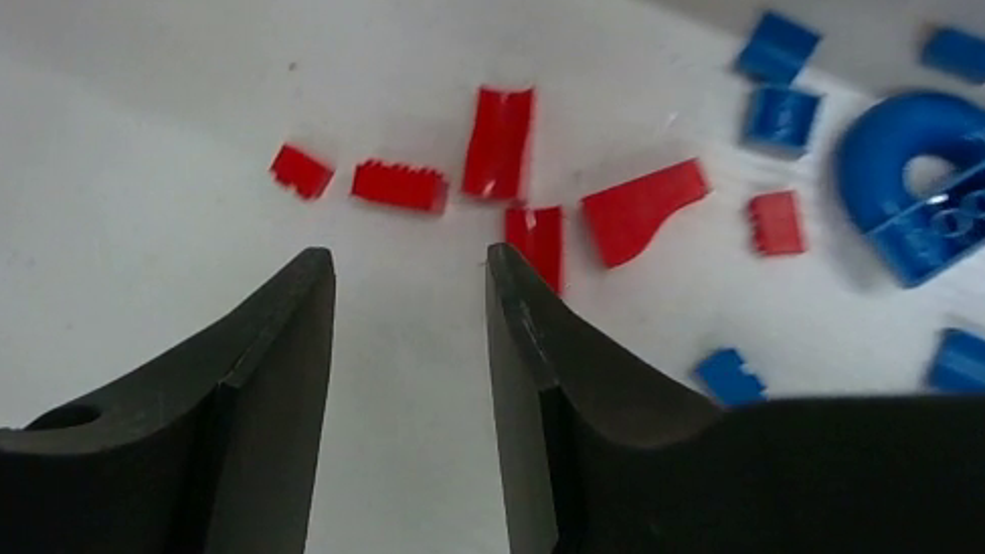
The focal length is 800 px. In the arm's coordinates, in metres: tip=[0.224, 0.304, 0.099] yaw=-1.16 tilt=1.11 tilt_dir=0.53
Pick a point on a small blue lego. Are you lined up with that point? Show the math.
Small blue lego: at (969, 364)
Where the gripper would land if lowered vertically: (487, 287)
Error right in the image ≈ 0.117 m
Error up in the image ≈ -0.022 m
Image right, in the arm's axes = (cos(yaw), sin(yaw)) = (cos(-1.16), sin(-1.16)) = (0.399, -0.917)
Image up, in the arm's axes = (-sin(yaw), cos(yaw)) = (0.917, 0.399)
Move = error right · image right + error up · image up = 0.117 · (0.399, -0.917) + (-0.022) · (0.917, 0.399) = (0.027, -0.116) m
New position = tip + move = (0.224, 0.304) + (0.027, -0.116) = (0.251, 0.188) m
Distance to move = √(0.027² + (-0.116)²) = 0.119 m
Lined up (within 0.02 m)? 0.119 ≥ 0.02, so no
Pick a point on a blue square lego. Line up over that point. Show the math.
Blue square lego: at (781, 112)
Where the gripper would land if lowered vertically: (487, 287)
Error right in the image ≈ 0.080 m
Error up in the image ≈ 0.041 m
Image right, in the arm's axes = (cos(yaw), sin(yaw)) = (cos(-1.16), sin(-1.16)) = (0.399, -0.917)
Image up, in the arm's axes = (-sin(yaw), cos(yaw)) = (0.917, 0.399)
Move = error right · image right + error up · image up = 0.080 · (0.399, -0.917) + 0.041 · (0.917, 0.399) = (0.070, -0.057) m
New position = tip + move = (0.224, 0.304) + (0.070, -0.057) = (0.294, 0.247) m
Distance to move = √(0.070² + (-0.057)²) = 0.090 m
Already lined up (within 0.02 m)? 0.090 ≥ 0.02, so no
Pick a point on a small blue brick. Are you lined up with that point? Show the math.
Small blue brick: at (961, 53)
Where the gripper would land if lowered vertically: (487, 287)
Error right in the image ≈ 0.122 m
Error up in the image ≈ 0.053 m
Image right, in the arm's axes = (cos(yaw), sin(yaw)) = (cos(-1.16), sin(-1.16)) = (0.399, -0.917)
Image up, in the arm's axes = (-sin(yaw), cos(yaw)) = (0.917, 0.399)
Move = error right · image right + error up · image up = 0.122 · (0.399, -0.917) + 0.053 · (0.917, 0.399) = (0.097, -0.091) m
New position = tip + move = (0.224, 0.304) + (0.097, -0.091) = (0.321, 0.213) m
Distance to move = √(0.097² + (-0.091)²) = 0.133 m
Lined up (within 0.02 m)? 0.133 ≥ 0.02, so no
